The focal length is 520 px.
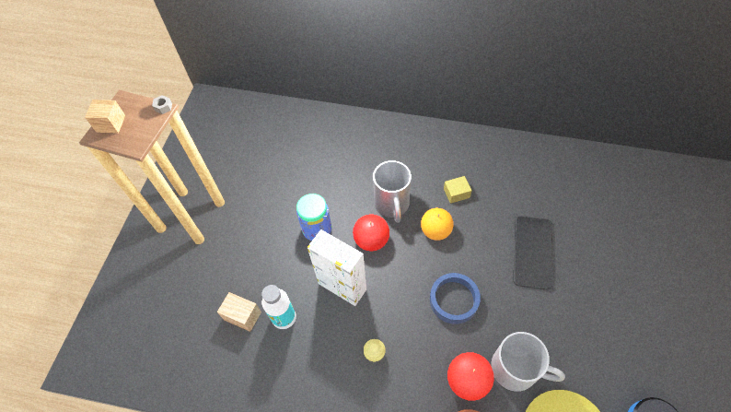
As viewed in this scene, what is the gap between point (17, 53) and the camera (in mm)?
2386

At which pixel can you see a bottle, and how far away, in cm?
(278, 307), 89.7 cm

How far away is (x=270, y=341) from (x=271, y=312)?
0.311 feet

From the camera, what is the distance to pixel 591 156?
1.16 m

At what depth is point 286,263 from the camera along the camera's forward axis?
1.05 m

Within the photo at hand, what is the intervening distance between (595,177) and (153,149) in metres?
0.92

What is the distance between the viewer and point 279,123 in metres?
1.24

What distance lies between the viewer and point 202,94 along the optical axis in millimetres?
1293

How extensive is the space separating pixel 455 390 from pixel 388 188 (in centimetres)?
44.9

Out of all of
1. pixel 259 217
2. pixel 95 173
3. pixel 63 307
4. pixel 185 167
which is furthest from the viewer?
pixel 95 173

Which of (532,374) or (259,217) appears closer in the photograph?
(532,374)

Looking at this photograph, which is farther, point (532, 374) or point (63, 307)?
point (63, 307)

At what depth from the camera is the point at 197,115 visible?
49.53 inches

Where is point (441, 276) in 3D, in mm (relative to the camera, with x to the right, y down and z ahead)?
(151, 139, 1022)

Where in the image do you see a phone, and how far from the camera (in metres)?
(533, 253), 1.030 metres

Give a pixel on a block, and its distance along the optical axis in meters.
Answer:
(239, 311), 0.952 meters

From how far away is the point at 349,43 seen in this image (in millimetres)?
1090

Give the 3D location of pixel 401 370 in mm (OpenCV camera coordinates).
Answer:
(66, 299, 931)

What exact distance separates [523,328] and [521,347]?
0.04 m

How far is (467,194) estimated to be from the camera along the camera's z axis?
1.10m
